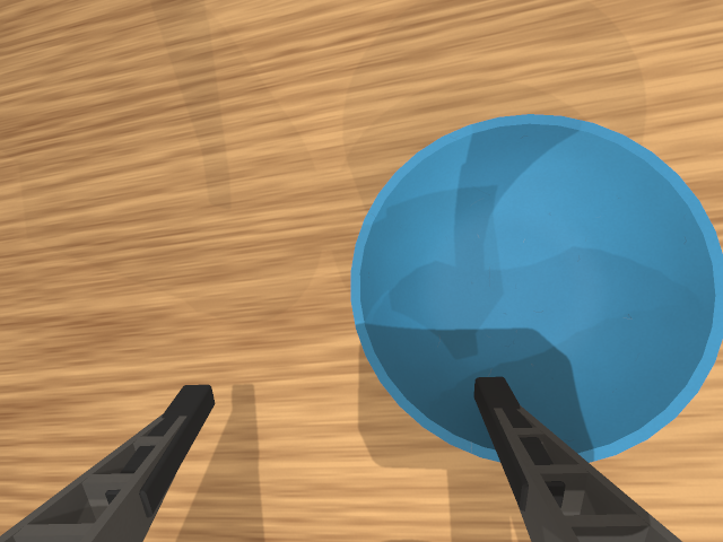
depth of the bowl at 539,283
Answer:
0.130 m
So how far away from us is the spot at pixel 516,376 in this picture?
Answer:
0.126 m
The spot at pixel 426,73 is how far from the camera?
Answer:
0.149 m
